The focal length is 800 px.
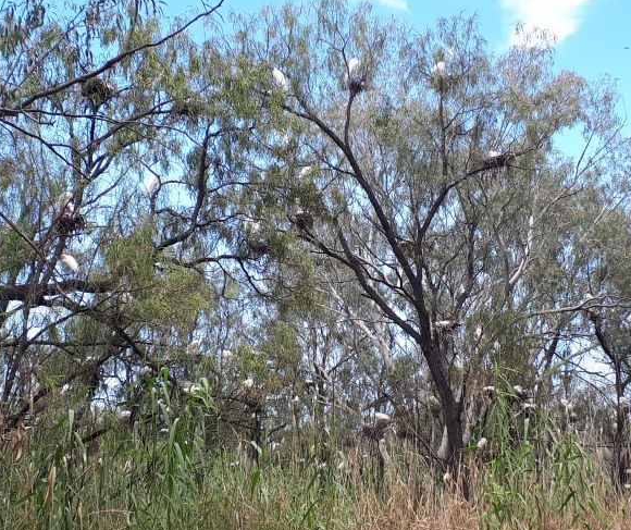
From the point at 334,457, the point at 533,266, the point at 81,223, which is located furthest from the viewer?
the point at 533,266

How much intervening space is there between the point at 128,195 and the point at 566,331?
32.7 feet

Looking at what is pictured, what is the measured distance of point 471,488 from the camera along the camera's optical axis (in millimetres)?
4047

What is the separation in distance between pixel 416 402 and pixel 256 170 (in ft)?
17.7

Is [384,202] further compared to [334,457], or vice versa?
[384,202]

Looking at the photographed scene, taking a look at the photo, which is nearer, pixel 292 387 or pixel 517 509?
pixel 517 509

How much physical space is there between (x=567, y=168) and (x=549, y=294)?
2.59 meters

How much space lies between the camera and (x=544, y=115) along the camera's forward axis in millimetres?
12027

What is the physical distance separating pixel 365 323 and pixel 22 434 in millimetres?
13173

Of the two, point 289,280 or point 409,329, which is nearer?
point 289,280

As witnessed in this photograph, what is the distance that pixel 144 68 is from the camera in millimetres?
8471

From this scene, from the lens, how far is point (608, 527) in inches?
126

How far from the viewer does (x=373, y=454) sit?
5.06 metres

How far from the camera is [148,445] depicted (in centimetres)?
344

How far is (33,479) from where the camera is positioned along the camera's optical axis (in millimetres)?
2998

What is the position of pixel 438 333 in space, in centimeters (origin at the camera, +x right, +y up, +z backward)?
(179, -99, -1162)

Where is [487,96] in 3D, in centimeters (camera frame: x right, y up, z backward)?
(246, 240, -1141)

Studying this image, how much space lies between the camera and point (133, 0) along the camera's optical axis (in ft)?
14.3

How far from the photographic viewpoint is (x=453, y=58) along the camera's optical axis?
36.3 feet

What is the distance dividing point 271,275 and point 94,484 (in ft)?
20.6

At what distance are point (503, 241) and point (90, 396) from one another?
10322 millimetres

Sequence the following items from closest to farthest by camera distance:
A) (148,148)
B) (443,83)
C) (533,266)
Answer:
1. (148,148)
2. (443,83)
3. (533,266)

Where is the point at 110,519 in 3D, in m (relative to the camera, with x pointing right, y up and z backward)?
(-0.84, -1.04, -3.29)
